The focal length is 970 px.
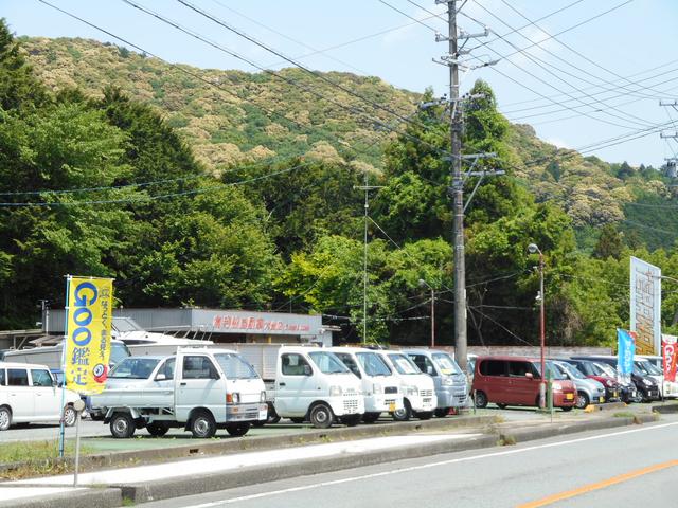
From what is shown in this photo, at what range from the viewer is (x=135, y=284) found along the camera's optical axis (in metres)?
64.2

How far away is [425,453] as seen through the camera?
18.5 m

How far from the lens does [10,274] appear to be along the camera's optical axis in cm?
4953

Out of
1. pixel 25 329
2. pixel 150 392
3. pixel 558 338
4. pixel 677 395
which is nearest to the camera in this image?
pixel 150 392

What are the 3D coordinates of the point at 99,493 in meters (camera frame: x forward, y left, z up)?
(11.73, 2.90, -2.90)

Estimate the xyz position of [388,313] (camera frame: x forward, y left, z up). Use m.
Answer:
(69.88, -3.55, -4.31)

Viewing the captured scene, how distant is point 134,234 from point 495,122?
2814cm

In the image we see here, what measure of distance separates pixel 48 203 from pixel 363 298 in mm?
25911

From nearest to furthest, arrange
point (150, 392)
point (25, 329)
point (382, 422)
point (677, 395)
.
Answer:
point (150, 392) < point (382, 422) < point (677, 395) < point (25, 329)

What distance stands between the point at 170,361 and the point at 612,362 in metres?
27.5

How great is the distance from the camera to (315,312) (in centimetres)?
7344

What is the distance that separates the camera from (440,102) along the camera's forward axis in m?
31.5

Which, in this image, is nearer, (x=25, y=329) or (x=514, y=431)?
(x=514, y=431)

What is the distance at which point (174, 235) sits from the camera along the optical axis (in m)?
64.9

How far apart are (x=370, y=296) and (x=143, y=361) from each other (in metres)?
48.4

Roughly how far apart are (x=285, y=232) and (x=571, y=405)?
47.4 metres

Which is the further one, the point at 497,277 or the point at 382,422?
the point at 497,277

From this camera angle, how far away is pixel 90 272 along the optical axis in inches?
2061

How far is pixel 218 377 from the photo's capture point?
20.6 meters

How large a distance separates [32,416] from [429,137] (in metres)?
49.0

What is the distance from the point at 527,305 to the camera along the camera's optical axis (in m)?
67.8

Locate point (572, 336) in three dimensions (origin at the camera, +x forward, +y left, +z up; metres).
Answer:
(66.81, -16.09, -5.66)
